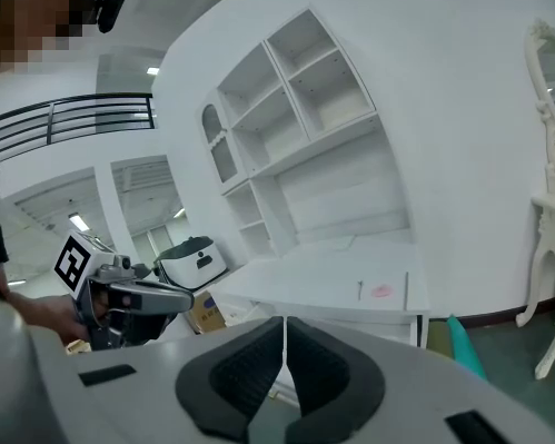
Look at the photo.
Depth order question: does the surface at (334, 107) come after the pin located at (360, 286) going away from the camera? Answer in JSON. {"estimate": true}
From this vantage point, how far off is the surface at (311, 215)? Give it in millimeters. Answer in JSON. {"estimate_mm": 1046}
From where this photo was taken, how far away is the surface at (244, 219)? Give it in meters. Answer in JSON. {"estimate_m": 1.179}
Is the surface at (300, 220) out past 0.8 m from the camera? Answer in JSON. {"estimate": true}
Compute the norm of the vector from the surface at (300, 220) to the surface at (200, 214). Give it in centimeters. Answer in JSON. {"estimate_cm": 131.4}
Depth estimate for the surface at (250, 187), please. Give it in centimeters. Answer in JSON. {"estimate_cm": 103.1}
